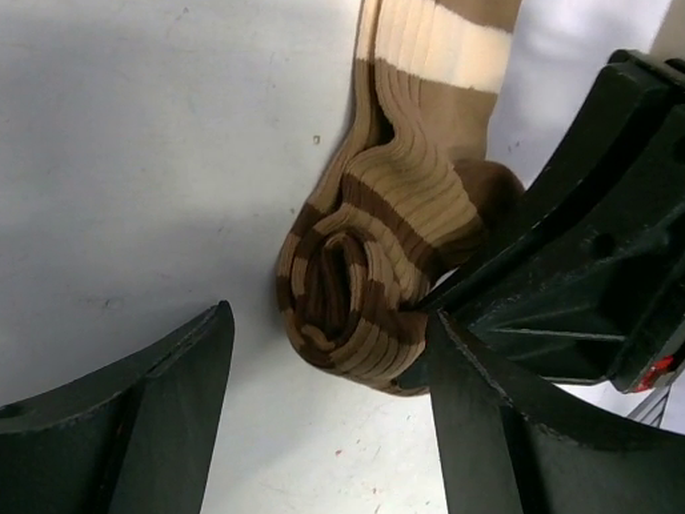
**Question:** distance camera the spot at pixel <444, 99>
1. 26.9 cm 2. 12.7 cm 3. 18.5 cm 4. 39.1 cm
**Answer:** 3. 18.5 cm

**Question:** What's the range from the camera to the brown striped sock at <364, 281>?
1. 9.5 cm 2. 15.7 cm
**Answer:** 2. 15.7 cm

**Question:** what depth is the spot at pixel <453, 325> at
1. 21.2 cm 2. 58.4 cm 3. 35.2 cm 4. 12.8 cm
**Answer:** 4. 12.8 cm

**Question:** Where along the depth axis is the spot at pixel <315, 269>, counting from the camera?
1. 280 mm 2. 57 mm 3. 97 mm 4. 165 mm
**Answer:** 4. 165 mm

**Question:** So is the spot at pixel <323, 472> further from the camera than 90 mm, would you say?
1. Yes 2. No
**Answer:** 1. Yes

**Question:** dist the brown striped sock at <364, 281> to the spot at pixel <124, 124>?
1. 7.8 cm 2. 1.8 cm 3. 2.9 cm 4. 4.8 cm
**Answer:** 1. 7.8 cm

